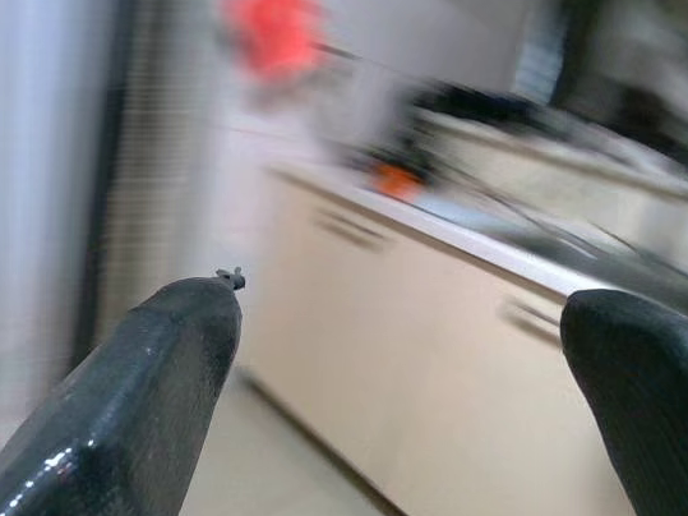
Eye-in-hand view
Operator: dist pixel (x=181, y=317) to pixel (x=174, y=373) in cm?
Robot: 0.9
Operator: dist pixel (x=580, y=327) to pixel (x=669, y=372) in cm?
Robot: 2.5
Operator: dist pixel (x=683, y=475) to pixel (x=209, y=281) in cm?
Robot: 7.8
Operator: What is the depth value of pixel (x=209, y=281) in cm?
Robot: 9.3
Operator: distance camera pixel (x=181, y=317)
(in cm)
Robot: 7.6
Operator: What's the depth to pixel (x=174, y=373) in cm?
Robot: 6.9
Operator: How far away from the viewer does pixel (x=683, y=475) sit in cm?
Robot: 6.8
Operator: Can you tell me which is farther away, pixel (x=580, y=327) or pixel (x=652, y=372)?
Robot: pixel (x=580, y=327)
